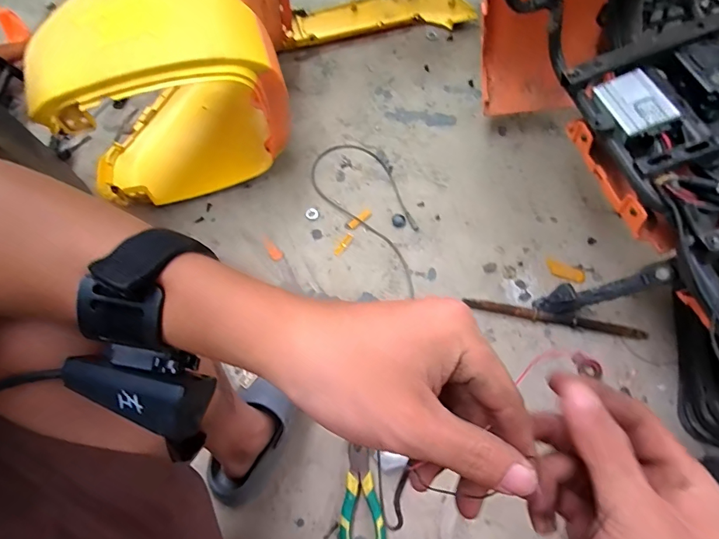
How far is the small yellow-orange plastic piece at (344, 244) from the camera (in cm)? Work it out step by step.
Endpoints: (352, 234), (335, 255)
Actual size ≈ 4.7 cm
Size in pixels = √((352 - 335)² + (255 - 234)²) = 27 px
Focal length ≈ 410 px
Depth = focal length · actual size / size in pixels = 410 · 4.7 / 27 = 71.4 cm
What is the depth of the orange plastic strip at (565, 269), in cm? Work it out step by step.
Endpoints: (546, 264), (585, 278)
Actual size ≈ 7.1 cm
Size in pixels = √((585 - 546)² + (278 - 264)²) = 41 px
Depth = focal length · actual size / size in pixels = 410 · 7.1 / 41 = 71.0 cm
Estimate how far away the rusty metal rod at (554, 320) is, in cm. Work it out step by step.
Endpoints: (465, 303), (648, 335)
Actual size ≈ 29.5 cm
Size in pixels = √((648 - 465)² + (335 - 303)²) = 186 px
Depth = focal length · actual size / size in pixels = 410 · 29.5 / 186 = 65.0 cm
